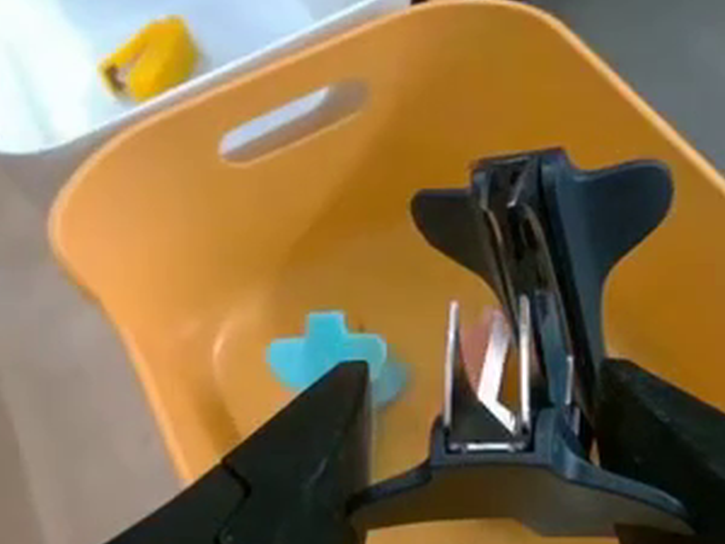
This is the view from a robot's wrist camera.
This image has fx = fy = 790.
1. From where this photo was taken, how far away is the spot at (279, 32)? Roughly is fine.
13 in
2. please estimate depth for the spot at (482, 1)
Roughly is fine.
8 in
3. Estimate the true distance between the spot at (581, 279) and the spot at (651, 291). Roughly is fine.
5 in
